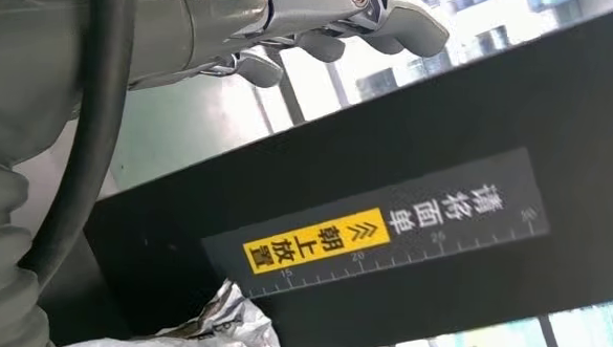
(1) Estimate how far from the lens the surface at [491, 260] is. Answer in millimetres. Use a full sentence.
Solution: Measured from the camera, the surface at [491, 260] is 240 millimetres away.
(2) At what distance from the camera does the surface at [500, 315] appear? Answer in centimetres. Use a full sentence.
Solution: Seen from the camera, the surface at [500, 315] lies at a depth of 24.6 centimetres.
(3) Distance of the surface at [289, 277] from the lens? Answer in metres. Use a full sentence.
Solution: The depth of the surface at [289, 277] is 0.282 metres.
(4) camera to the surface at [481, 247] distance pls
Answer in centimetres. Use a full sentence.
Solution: The surface at [481, 247] is at a depth of 24.0 centimetres.
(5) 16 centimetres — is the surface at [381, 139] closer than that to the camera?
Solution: nope
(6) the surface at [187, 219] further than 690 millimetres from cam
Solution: nope
